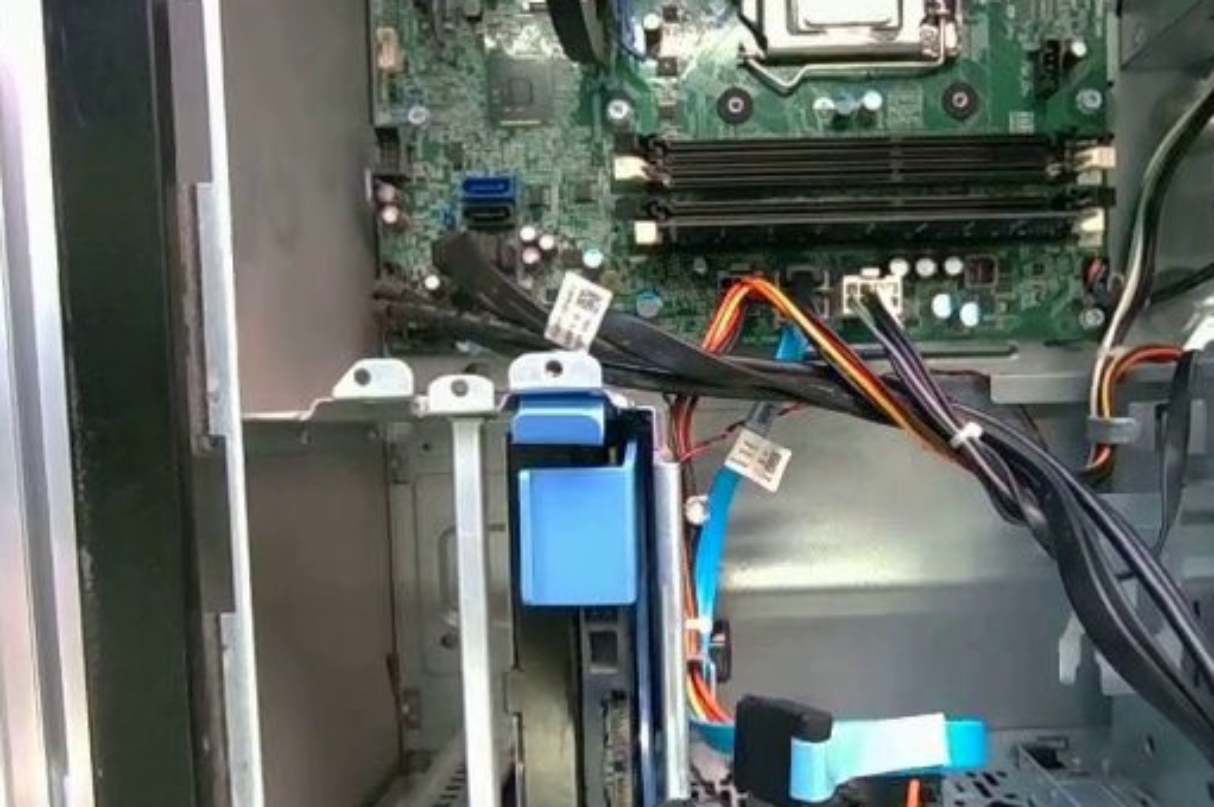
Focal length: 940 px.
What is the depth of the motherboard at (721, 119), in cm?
31.1
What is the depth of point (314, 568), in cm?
26.0
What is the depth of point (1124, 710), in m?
0.316
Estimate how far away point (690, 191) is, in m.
0.305
